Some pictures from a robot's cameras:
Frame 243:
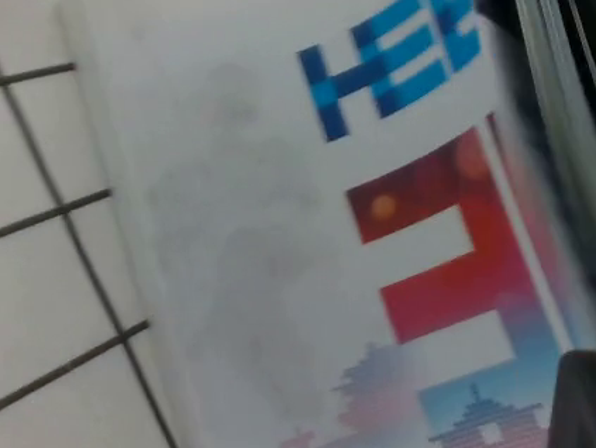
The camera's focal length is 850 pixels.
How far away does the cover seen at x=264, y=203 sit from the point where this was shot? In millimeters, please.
288
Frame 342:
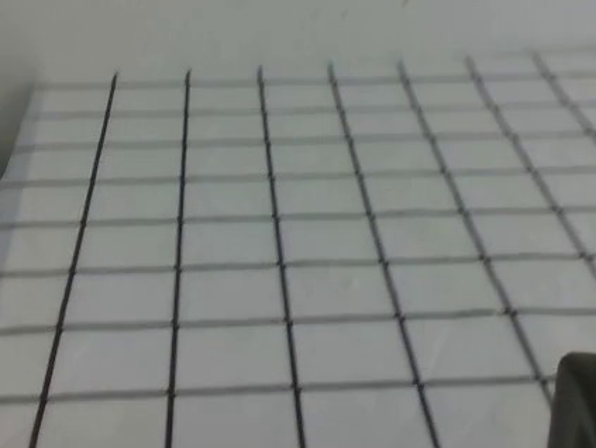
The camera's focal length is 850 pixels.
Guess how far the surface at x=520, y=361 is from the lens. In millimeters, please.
354
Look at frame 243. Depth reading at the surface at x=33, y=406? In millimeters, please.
236
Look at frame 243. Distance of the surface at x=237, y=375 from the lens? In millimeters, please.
272
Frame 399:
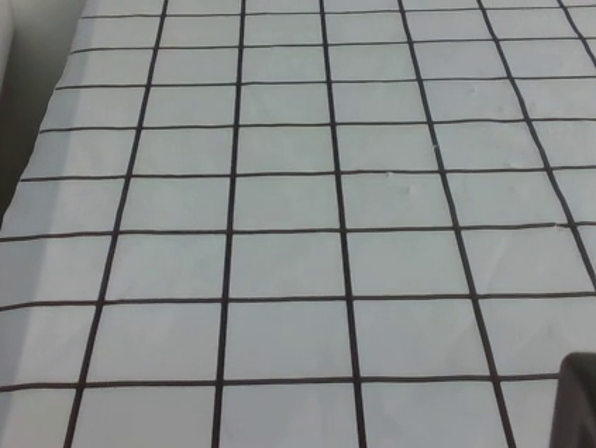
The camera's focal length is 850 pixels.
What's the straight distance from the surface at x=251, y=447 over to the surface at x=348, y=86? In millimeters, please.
227
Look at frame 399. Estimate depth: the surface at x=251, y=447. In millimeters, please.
286
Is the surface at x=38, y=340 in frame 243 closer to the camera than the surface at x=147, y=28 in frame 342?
Yep.
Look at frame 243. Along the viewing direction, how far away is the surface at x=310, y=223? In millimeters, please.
285
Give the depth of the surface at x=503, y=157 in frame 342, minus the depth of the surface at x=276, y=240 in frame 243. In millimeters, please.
205
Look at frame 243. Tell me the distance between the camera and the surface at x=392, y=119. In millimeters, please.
277
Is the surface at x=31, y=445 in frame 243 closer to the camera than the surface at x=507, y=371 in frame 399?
Yep.
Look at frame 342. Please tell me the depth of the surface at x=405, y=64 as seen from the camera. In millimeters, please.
591
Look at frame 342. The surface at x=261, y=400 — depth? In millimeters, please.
334
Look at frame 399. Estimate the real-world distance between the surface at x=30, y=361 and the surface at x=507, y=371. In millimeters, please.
174
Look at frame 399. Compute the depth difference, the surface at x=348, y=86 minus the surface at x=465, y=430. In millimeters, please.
163
